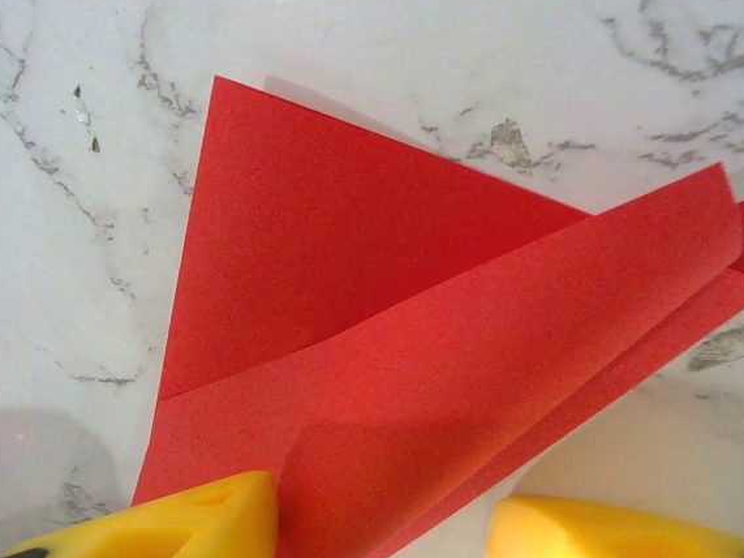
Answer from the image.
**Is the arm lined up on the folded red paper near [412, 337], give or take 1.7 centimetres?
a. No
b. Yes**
a

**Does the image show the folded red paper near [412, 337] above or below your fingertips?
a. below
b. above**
b

